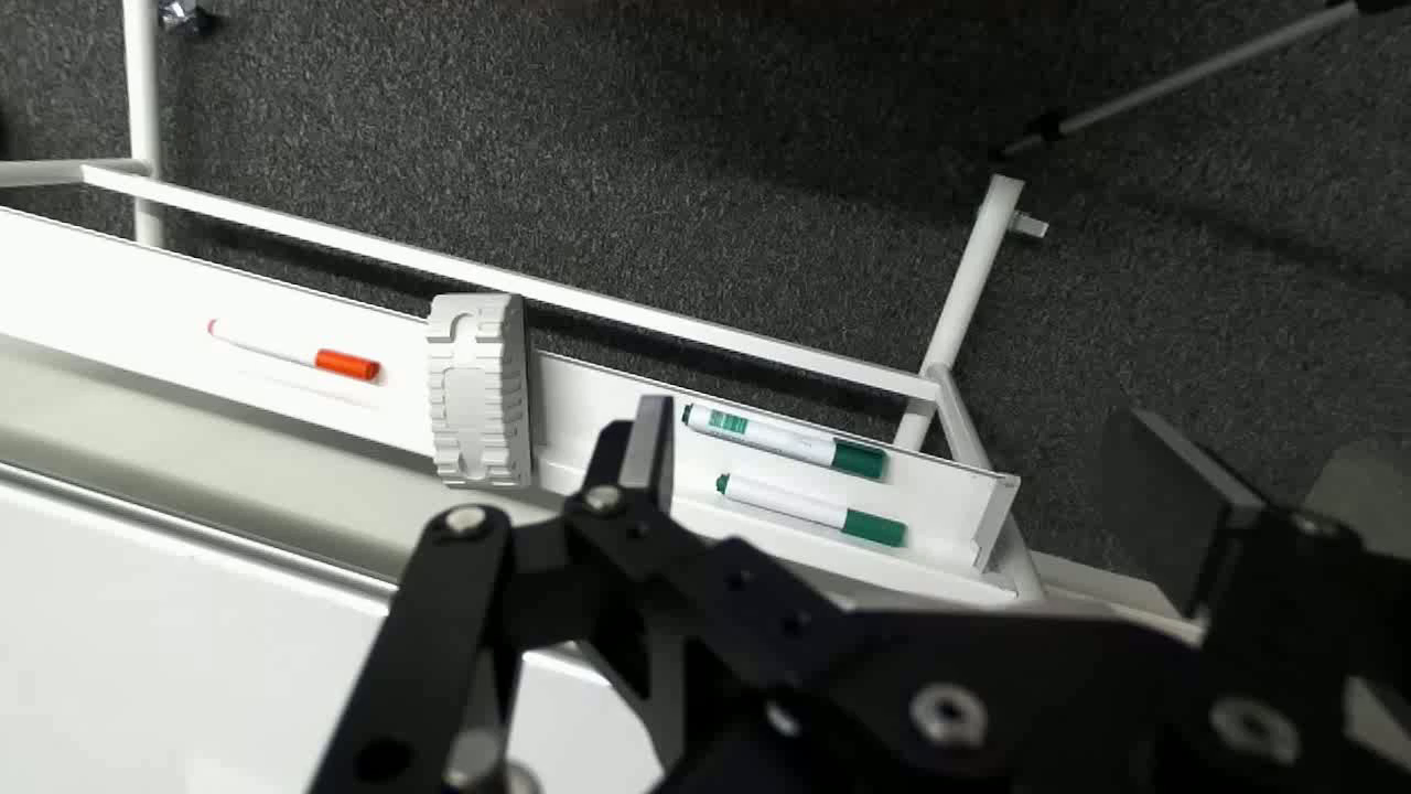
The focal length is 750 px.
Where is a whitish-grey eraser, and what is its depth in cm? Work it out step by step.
Location: (474, 393)
Opposite edges: (476, 294), (483, 485)
Apparent span = √((483 − 476)² + (485 − 294)²) = 191 px
True span ≈ 12.8 cm
Depth = focal length × true span ÷ apparent span = 750 × 12.8 ÷ 191 = 50.3 cm
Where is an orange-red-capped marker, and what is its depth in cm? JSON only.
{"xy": [301, 353], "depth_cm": 57.8}
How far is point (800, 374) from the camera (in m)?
1.215
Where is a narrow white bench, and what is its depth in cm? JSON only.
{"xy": [100, 290], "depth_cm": 60.9}
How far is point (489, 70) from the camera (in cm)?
115.0
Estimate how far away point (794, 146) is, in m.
1.105
